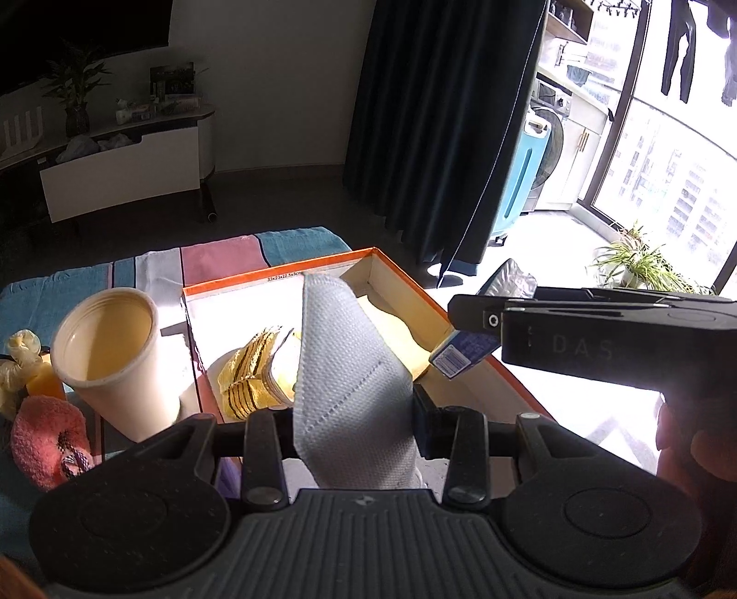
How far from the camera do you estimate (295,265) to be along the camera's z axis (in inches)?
13.77

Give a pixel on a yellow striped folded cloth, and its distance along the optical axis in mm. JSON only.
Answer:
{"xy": [251, 373], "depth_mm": 236}

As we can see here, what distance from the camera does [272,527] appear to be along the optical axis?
0.168ft

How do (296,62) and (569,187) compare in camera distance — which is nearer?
(296,62)

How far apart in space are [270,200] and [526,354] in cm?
147.5

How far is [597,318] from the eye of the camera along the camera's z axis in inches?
3.06

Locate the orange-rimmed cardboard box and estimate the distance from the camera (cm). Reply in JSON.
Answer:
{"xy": [400, 296], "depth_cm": 37.6}

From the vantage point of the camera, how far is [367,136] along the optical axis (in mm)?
1374

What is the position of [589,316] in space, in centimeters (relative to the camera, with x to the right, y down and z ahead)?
(6.2, 0.0, 8.1)

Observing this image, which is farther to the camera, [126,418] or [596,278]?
[596,278]

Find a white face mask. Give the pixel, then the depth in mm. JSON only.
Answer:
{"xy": [350, 369], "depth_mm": 110}

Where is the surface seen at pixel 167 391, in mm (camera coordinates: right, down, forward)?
(-149, 57, 222)

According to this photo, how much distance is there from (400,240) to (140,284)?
104.0 cm

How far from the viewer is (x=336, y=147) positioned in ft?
5.218

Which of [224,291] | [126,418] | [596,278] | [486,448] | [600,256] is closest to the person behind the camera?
[486,448]

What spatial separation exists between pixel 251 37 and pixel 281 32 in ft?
0.437

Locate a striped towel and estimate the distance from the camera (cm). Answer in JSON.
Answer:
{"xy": [217, 258], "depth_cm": 40.8}

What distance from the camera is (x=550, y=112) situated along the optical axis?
52.37 inches

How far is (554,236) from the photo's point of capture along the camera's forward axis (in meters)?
1.750

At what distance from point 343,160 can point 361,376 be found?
1.751 meters

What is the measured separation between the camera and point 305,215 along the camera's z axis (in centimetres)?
134.0

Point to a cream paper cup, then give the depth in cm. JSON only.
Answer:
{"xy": [115, 360], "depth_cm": 21.0}
